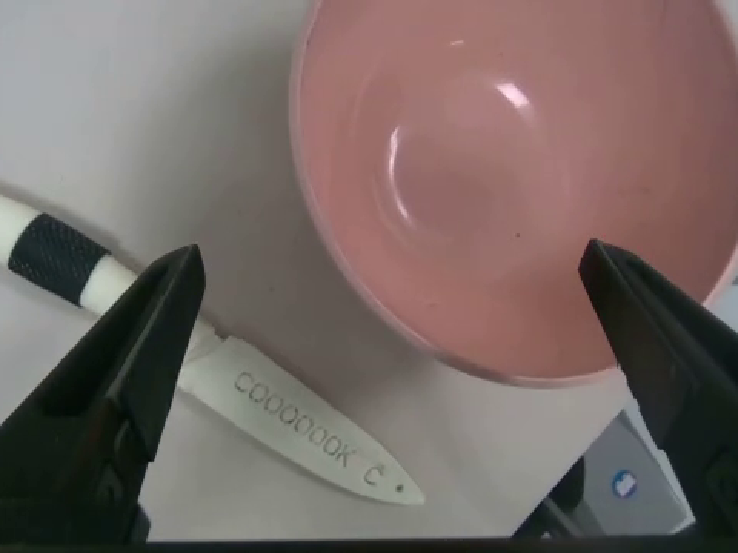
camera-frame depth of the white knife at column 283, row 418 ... 190 mm.
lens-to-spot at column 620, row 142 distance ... 199 mm.
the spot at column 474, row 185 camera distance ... 211 mm.
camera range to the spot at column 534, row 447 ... 221 mm.
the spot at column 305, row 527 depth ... 197 mm.
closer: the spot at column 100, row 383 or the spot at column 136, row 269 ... The spot at column 100, row 383.
